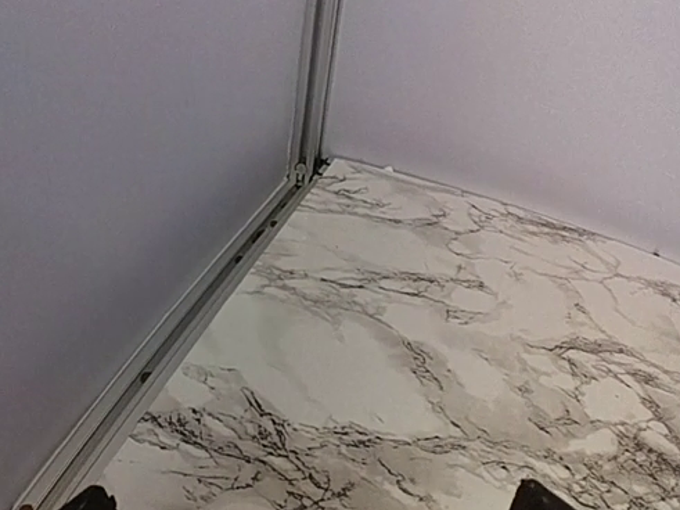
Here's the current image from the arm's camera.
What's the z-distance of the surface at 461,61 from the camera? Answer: 446 millimeters.
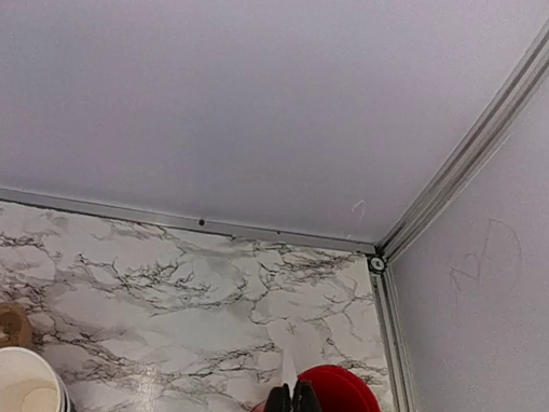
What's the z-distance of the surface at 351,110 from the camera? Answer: 458 millimeters.
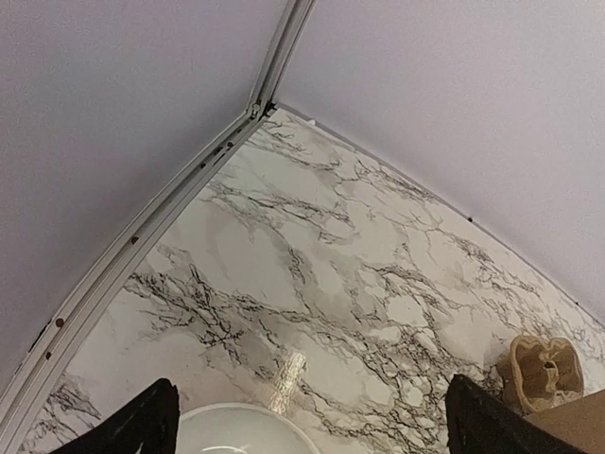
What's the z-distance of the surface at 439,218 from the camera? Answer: 480 millimeters.
